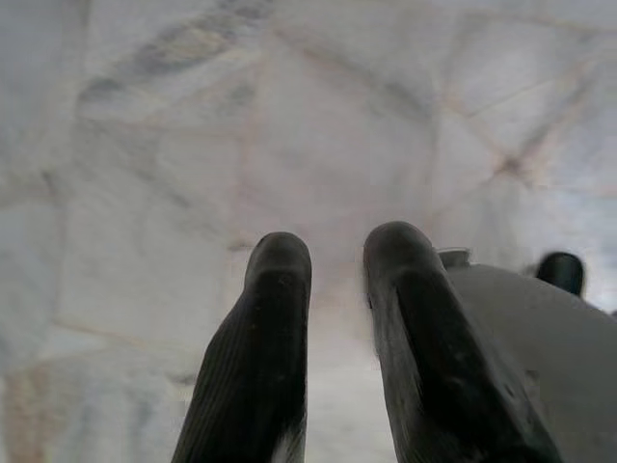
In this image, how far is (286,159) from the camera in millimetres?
635

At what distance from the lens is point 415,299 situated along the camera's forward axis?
0.068 meters

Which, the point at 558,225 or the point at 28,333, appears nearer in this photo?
the point at 558,225

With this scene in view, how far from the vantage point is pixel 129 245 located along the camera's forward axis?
2.261 ft

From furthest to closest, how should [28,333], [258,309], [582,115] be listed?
[28,333]
[582,115]
[258,309]

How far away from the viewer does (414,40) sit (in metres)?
0.600

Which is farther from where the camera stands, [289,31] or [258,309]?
[289,31]

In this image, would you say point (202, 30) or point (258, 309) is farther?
point (202, 30)

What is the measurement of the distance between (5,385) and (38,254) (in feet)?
0.882

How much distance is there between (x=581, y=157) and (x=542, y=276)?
187 millimetres

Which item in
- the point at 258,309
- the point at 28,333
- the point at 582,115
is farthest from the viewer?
the point at 28,333

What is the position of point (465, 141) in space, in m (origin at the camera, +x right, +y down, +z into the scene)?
(0.234, -0.138, 0.600)

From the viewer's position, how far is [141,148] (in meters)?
0.677

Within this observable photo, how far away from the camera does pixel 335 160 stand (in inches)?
24.62

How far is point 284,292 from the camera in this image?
69 mm

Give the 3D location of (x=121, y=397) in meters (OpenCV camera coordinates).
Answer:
(-0.348, 0.303, 0.703)

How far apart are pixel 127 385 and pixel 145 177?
0.374 meters

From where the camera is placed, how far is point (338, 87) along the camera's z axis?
618 millimetres

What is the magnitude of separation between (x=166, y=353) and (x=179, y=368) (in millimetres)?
36

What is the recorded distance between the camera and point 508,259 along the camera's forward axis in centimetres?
60.1

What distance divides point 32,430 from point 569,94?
3.669 ft

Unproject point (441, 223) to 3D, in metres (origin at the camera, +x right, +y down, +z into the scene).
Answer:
(0.200, -0.012, 0.611)

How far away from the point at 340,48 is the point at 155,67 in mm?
320
